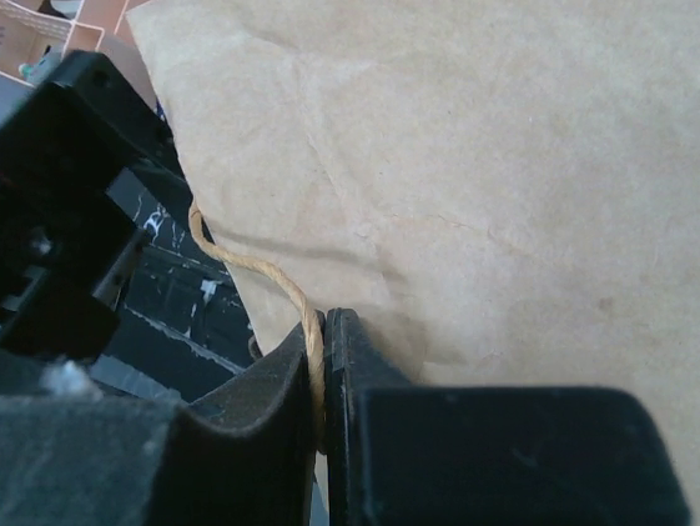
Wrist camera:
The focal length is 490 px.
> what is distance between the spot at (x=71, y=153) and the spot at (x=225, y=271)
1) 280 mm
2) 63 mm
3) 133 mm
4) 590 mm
1
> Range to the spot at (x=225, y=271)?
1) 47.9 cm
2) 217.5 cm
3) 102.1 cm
1
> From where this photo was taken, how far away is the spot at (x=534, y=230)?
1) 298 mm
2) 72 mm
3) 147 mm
3
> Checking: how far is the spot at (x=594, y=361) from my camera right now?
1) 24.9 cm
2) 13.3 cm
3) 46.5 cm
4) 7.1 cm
2
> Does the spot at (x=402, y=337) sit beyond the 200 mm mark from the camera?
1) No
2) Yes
1
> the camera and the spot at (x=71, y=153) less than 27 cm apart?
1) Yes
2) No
1
